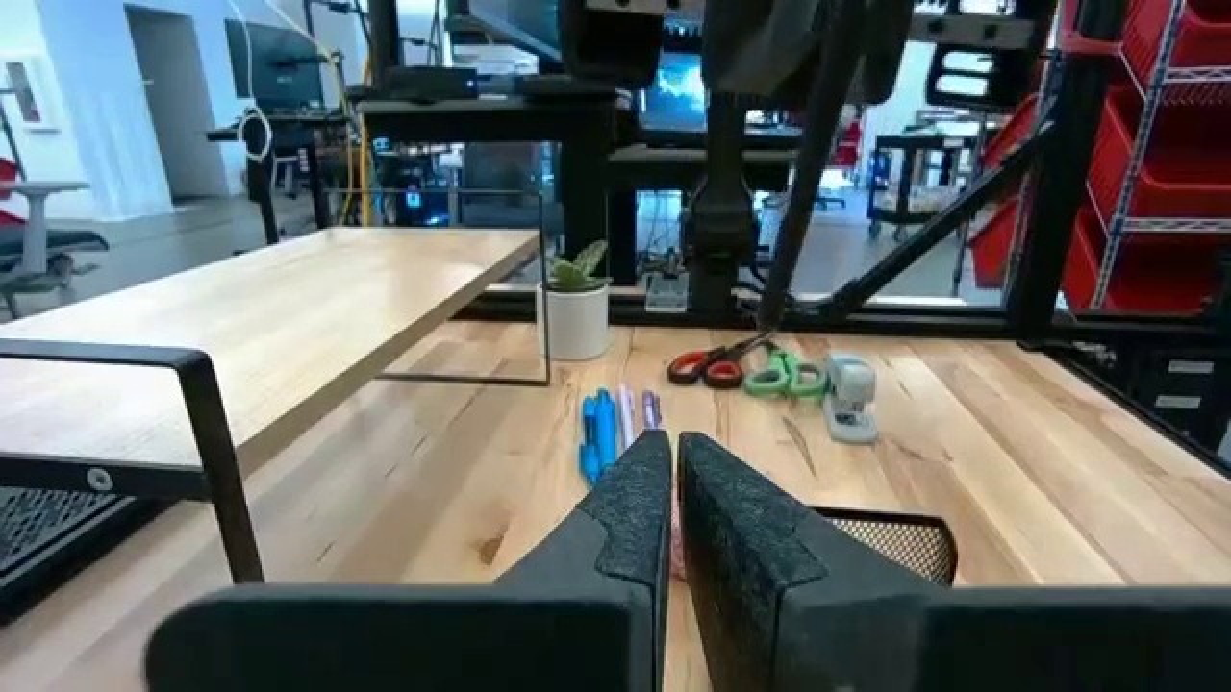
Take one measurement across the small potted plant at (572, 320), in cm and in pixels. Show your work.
True size ~ 10.3 cm
Endpoints: (572, 262), (572, 360)
Size in pixels = 360 - 262 = 98 px
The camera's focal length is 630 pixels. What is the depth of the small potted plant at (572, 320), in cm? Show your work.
Depth = focal length * true size / size in pixels = 630 * 10.3 / 98 = 66.2 cm
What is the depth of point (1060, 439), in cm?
49.4
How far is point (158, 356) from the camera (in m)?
0.158
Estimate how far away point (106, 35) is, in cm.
421.4
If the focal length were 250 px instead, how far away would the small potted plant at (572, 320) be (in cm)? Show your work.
Depth = focal length * true size / size in pixels = 250 * 10.3 / 98 = 26.3 cm
